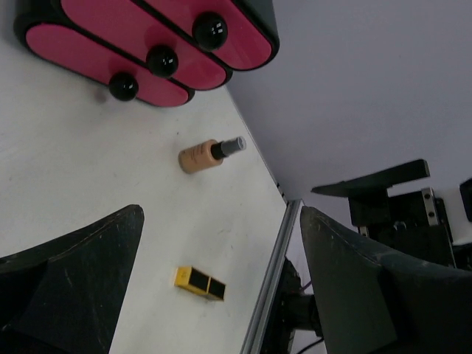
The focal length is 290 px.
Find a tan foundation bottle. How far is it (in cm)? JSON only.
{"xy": [209, 154], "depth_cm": 37.9}
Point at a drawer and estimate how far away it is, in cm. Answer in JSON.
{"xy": [120, 22], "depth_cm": 23.7}
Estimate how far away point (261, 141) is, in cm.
67.5
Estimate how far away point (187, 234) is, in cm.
38.6
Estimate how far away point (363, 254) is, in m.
0.082
